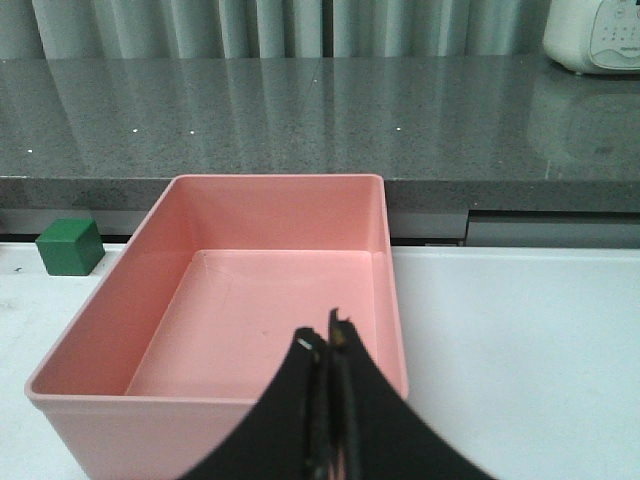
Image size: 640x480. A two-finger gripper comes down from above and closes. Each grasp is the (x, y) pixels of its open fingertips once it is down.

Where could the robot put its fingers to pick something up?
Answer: [[35, 252], [112, 248]]

